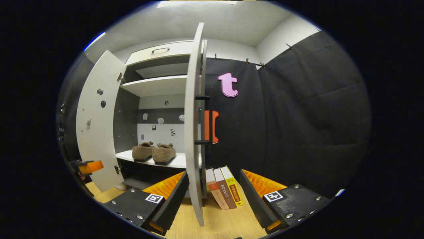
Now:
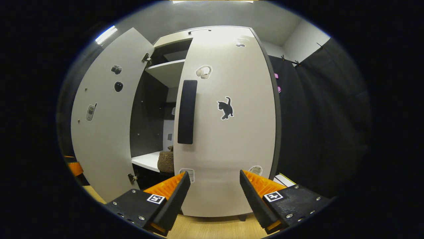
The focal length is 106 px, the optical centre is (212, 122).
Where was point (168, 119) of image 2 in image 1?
[140, 122]
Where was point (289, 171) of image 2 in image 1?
[248, 164]
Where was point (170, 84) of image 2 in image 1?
[141, 94]
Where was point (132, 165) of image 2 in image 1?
[116, 159]
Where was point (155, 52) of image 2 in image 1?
[128, 70]
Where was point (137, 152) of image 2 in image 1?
[120, 149]
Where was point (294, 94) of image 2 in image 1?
[251, 95]
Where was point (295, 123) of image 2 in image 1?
[251, 122]
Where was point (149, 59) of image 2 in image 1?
[122, 77]
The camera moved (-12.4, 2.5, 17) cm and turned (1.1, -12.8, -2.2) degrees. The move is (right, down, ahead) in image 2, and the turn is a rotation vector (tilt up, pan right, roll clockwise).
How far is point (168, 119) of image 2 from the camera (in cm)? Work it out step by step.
In image 1: (140, 122)
Lens distortion: too large to triangulate
Depth: about 61.1 cm
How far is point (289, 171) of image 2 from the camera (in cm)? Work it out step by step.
In image 1: (248, 164)
Lens distortion: too large to triangulate
Depth: about 61.0 cm
